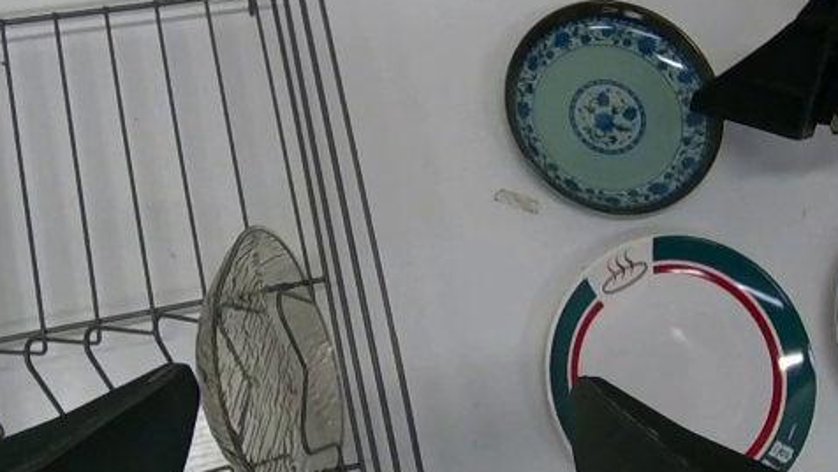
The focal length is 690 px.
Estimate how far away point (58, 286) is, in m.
0.408
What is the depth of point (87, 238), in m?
0.413
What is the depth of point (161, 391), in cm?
13.2
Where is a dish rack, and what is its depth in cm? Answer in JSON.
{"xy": [83, 103], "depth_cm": 42.8}
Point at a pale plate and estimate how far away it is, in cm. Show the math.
Location: (678, 319)
Endpoints: (554, 323), (813, 367)
Apparent size = sqrt((813 - 554)^2 + (367 - 323)^2) = 263 px
Physical size ≈ 17.4 cm
Depth = focal length * physical size / apparent size = 690 * 17.4 / 263 = 45.7 cm
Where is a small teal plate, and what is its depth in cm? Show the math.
Location: (604, 80)
Endpoints: (613, 2), (613, 212)
Apparent size = 212 - 2 = 210 px
Physical size ≈ 14.7 cm
Depth = focal length * physical size / apparent size = 690 * 14.7 / 210 = 48.3 cm
